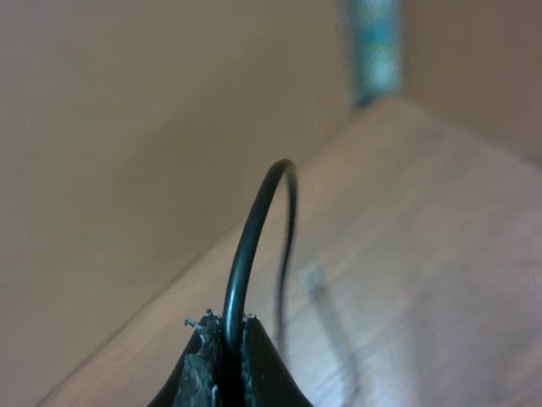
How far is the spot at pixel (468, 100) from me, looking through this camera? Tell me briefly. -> 51.2 cm or so.
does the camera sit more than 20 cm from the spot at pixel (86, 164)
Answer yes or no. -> Yes.
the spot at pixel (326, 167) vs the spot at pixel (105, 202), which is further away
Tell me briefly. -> It would be the spot at pixel (326, 167).
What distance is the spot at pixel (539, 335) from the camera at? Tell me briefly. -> It's 41.5 cm away.
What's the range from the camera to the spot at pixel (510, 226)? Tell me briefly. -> 47.3 cm.
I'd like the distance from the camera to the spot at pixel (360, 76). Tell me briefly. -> Estimated at 57.7 cm.
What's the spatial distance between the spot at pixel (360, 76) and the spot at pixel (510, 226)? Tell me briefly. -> Approximately 29.3 cm.
